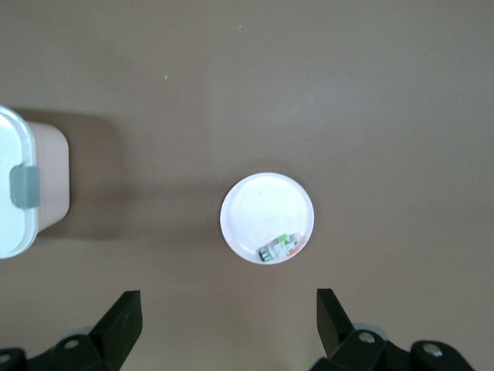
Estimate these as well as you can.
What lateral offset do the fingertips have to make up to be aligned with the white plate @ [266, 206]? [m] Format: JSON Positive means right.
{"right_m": 0.051}
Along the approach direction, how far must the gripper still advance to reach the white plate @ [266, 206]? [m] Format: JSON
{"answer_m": 0.437}
